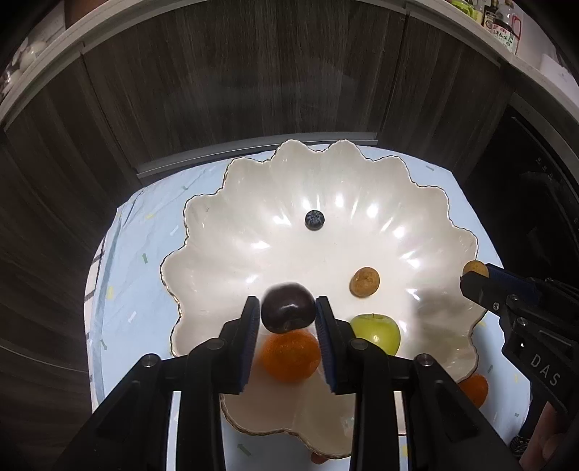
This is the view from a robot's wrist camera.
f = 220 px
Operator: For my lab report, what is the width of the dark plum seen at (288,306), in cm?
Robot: 2.8 cm
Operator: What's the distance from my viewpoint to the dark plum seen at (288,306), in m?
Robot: 0.106 m
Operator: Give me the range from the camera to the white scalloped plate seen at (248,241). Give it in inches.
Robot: 8.9 in
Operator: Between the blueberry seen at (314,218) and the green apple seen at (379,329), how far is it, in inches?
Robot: 5.3 in
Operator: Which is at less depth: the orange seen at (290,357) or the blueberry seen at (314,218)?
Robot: the orange
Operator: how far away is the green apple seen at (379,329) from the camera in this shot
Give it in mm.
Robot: 146 mm
